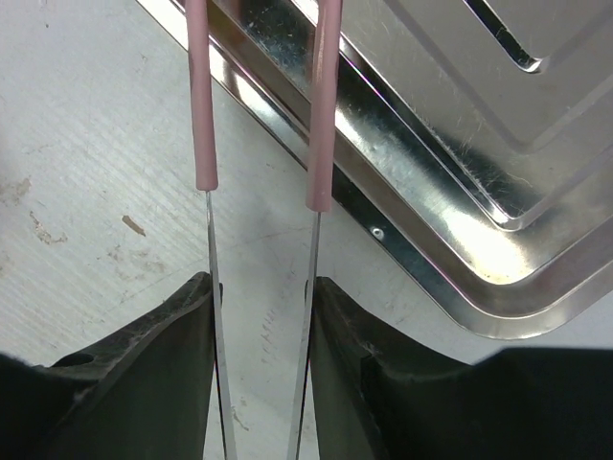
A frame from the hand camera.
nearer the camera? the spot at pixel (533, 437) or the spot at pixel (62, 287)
The spot at pixel (533, 437).
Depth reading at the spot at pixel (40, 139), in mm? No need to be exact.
165 millimeters.
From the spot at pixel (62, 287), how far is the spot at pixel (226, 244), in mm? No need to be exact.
81 millimeters.
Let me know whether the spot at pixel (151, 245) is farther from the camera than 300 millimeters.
Nope.
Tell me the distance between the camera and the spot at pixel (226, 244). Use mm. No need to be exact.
182 millimeters.
